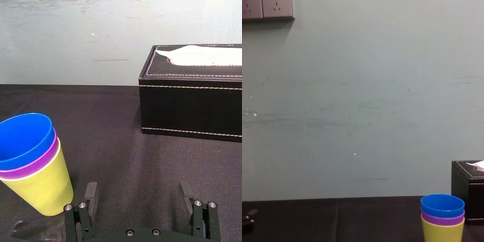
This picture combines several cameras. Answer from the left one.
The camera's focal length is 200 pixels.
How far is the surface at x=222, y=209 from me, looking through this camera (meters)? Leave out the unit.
0.20
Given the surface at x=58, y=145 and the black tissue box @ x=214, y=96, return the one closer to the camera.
surface at x=58, y=145
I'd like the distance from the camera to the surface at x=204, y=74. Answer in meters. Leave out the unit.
0.24
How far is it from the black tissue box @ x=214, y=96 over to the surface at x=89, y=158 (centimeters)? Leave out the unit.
19
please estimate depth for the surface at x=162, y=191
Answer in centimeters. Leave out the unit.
23
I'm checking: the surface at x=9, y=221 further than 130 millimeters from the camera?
yep
